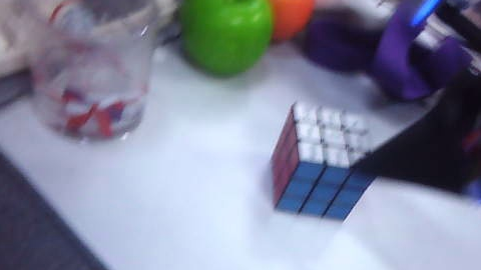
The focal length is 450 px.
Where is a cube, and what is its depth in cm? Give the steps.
Location: (322, 139)
Opposite edges: (312, 215), (333, 109)
Size in the image = sqrt((333 - 312)^2 + (215 - 109)^2) = 108 px
Physical size: about 7.7 cm
Depth = focal length * physical size / size in the image = 450 * 7.7 / 108 = 32.1 cm
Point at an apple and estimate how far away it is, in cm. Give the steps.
Location: (225, 9)
Opposite edges: (180, 24), (272, 24)
Size in the image = 272 - 180 = 92 px
Physical size: about 7.5 cm
Depth = focal length * physical size / size in the image = 450 * 7.5 / 92 = 36.7 cm
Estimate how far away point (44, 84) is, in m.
0.282
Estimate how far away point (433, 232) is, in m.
0.363
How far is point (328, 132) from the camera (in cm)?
30.7
